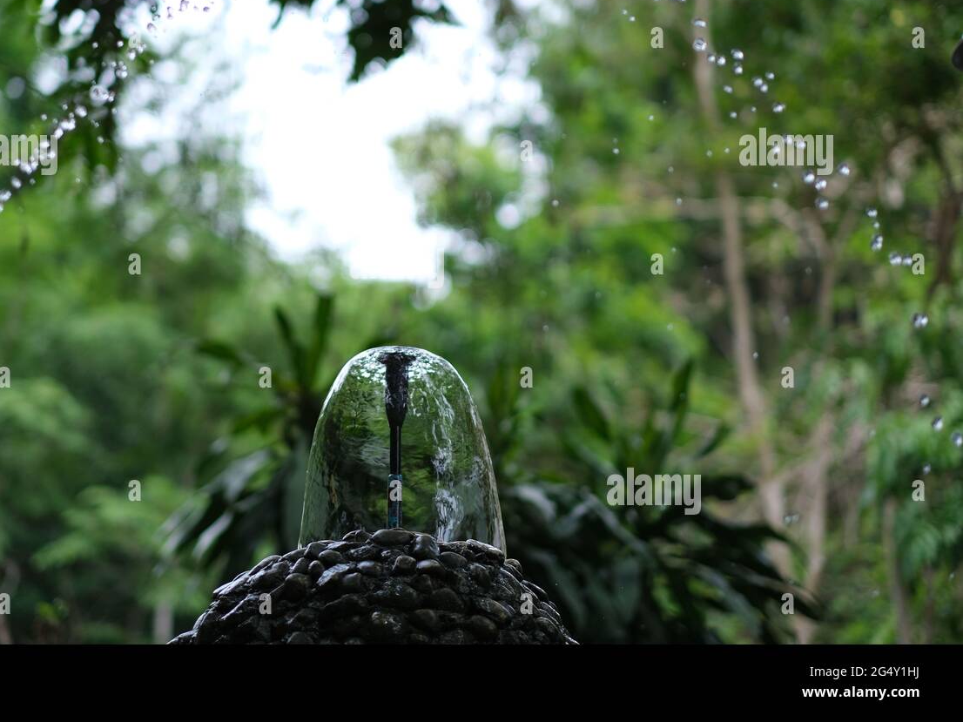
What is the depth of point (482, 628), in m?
1.303
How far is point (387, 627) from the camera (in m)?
1.281
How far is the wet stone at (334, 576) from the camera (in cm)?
135.0
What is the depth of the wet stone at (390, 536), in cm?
142.6
